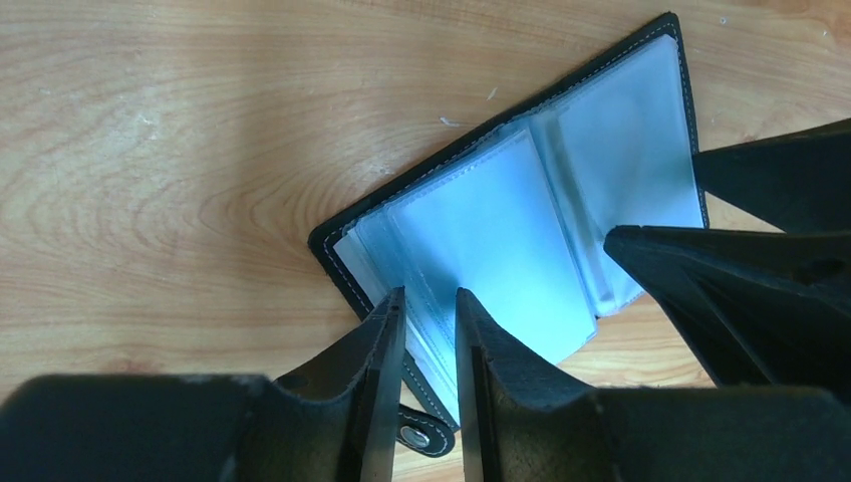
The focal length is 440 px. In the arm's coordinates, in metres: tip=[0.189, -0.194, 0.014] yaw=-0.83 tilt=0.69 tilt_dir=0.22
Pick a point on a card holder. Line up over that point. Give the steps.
Card holder: at (373, 225)
Spot straight below the gripper: (429, 296)
Error right in the picture ~ -0.018 m
Error up in the picture ~ 0.026 m
Picture right, in the arm's axes = (cos(yaw), sin(yaw)) = (cos(-0.83), sin(-0.83)) = (0.675, -0.738)
Picture up, in the arm's axes = (-sin(yaw), cos(yaw)) = (0.738, 0.675)
Move = error right * picture right + error up * picture up = -0.018 * (0.675, -0.738) + 0.026 * (0.738, 0.675) = (0.007, 0.031) m
Target = tip + move = (0.189, -0.194) + (0.007, 0.031) = (0.196, -0.163) m
Distance to move = sqrt(0.007**2 + 0.031**2) = 0.032 m
Lined up before moving (within 0.02 m)? 0.032 >= 0.02, so no
